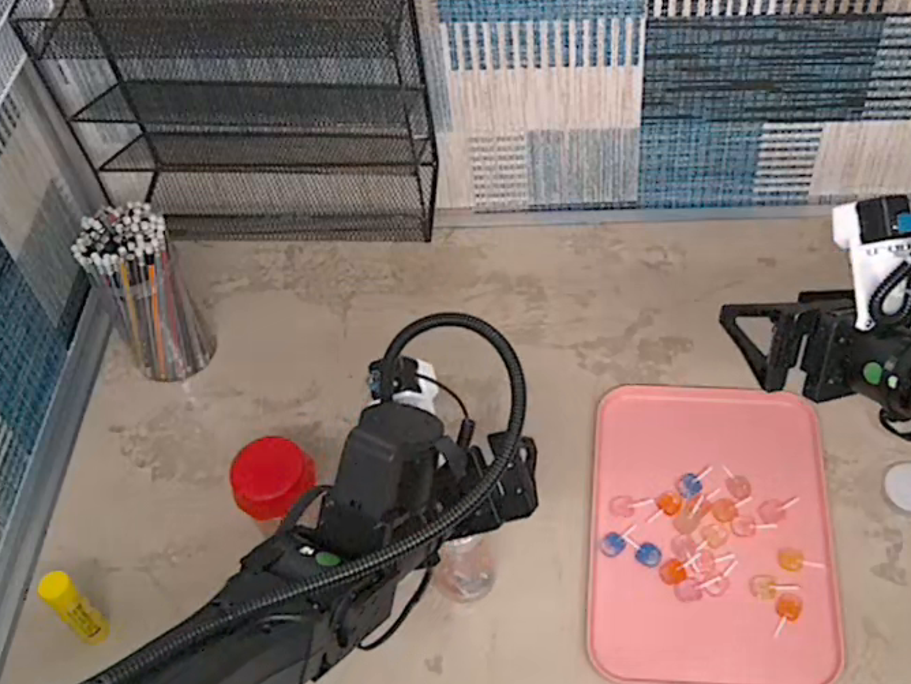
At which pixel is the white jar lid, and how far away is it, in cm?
(907, 486), 99.8 cm
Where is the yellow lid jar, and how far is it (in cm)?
(57, 587), 84.6 cm
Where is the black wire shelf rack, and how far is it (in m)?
(236, 85), 1.125 m
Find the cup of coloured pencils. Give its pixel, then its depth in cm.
(130, 245), 95.9 cm
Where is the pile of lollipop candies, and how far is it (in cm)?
(704, 533), 96.8 cm
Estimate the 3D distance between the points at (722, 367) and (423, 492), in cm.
48.4
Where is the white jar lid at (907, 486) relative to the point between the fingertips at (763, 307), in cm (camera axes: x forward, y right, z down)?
17.5, 17.2, 17.1
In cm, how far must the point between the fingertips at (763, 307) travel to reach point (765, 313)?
8.4
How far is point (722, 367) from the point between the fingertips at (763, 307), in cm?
28.1
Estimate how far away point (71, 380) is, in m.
1.159
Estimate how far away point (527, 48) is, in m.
1.105
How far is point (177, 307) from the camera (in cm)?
103.1
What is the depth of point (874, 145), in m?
1.215
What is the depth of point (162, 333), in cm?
103.9
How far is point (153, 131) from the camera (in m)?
1.147
